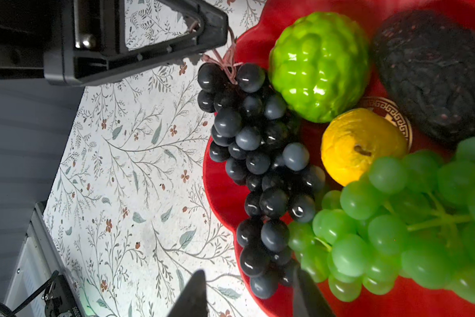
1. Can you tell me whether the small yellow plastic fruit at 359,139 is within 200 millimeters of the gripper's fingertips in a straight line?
Yes.
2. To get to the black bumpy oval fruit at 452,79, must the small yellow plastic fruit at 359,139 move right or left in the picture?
Right.
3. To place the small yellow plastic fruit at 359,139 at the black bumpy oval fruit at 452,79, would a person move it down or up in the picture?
Up.
